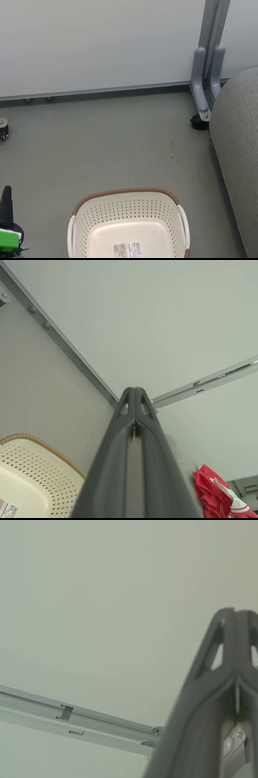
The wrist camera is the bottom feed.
Query: How far would I have to move to get from point x=109, y=672 to point x=53, y=766 in a straight line in mm? Tell me briefly.
Result: It comes to 249mm.
Query: How far off is point x=162, y=570 from point x=48, y=673 in mm? Tell me briefly.
Result: Around 439mm, point to point.
Query: Estimate the real-world distance between point x=48, y=579 and point x=177, y=602. (Unit: mm) Tell me briefly.
Result: Looks like 290mm.
